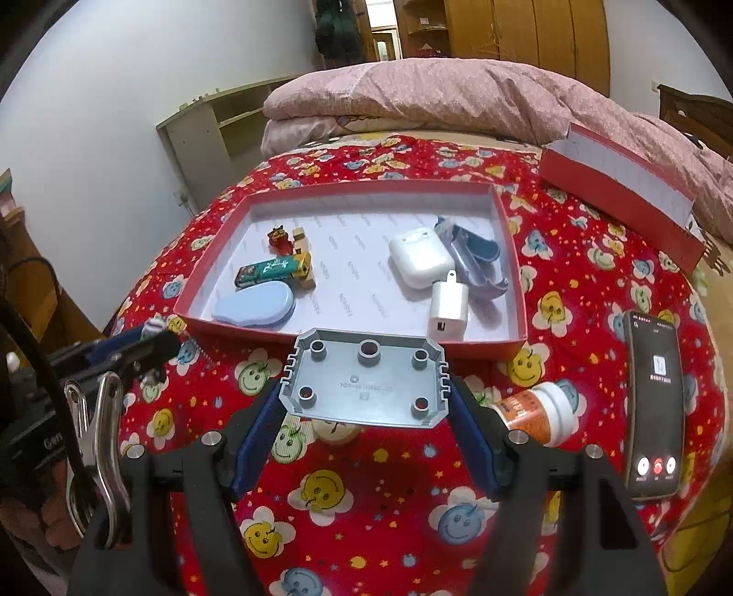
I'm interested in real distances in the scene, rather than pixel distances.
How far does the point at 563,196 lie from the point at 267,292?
1.276 feet

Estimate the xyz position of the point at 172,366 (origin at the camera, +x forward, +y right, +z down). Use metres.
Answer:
(0.219, -0.185, 0.056)

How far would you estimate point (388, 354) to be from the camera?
124mm

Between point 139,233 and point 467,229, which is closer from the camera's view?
point 467,229

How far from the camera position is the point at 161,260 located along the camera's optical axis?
1.066ft

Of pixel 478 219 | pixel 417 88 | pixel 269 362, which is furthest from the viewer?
pixel 417 88

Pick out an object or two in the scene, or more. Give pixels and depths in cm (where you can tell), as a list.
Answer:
- box lid (619,193)
- white earbud case (419,257): 21.1 cm
- blue oval case (257,305): 22.2 cm
- grey plastic plate (367,381): 11.5 cm
- green tube (270,271): 23.4 cm
- red box (520,307): 16.8 cm

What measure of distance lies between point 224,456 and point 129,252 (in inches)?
58.26

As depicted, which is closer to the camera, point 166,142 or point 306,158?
point 306,158

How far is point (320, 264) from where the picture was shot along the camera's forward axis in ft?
0.830

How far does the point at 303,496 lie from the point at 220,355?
135 mm

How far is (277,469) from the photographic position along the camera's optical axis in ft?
0.521

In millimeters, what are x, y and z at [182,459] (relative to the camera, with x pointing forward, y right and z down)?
(61, -54, 44)

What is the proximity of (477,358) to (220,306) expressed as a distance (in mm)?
214

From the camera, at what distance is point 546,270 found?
0.696 feet

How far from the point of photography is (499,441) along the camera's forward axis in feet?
0.240

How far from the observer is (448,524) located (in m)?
0.125

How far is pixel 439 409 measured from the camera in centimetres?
10.5
